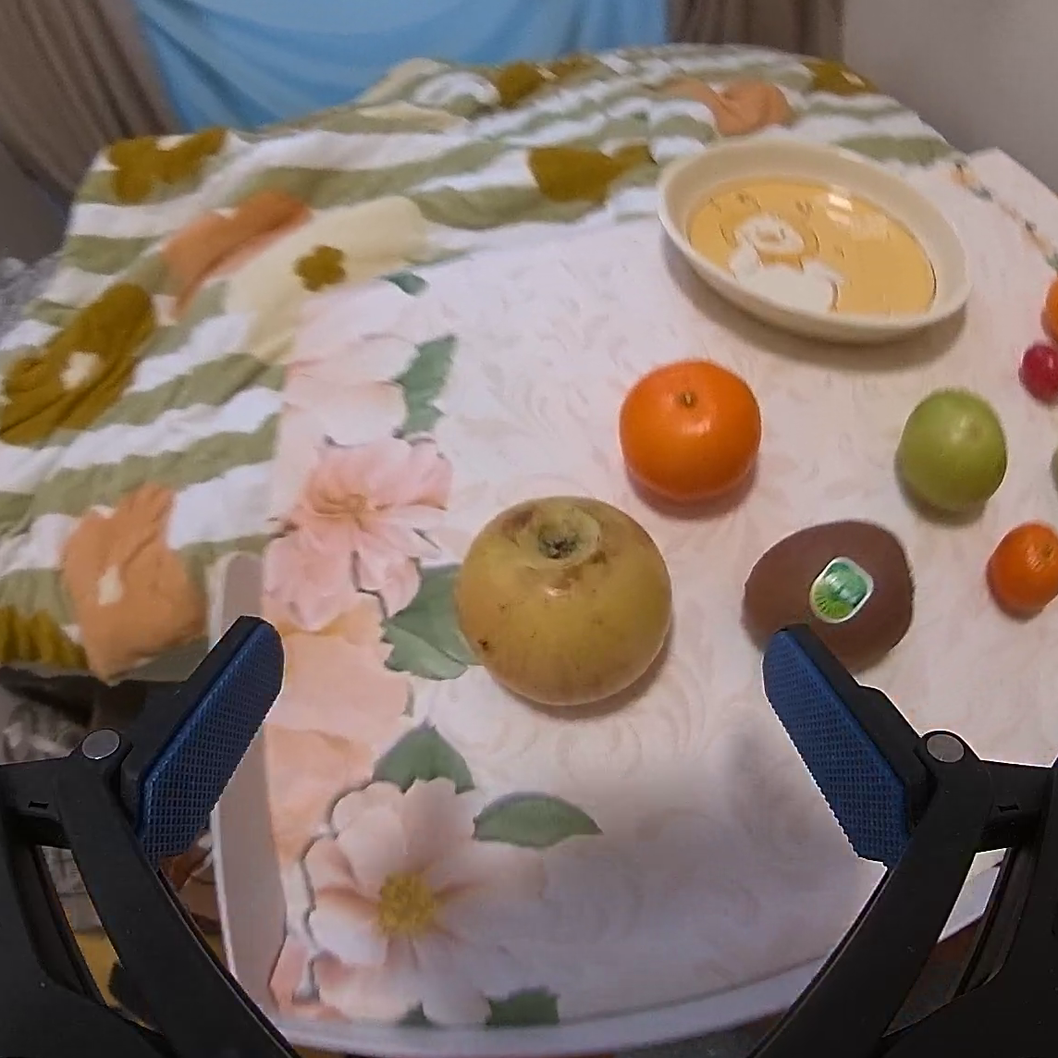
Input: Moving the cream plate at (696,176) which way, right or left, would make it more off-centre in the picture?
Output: right
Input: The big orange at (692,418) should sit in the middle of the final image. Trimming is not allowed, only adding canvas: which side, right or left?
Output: right
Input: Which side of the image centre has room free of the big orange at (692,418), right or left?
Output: left
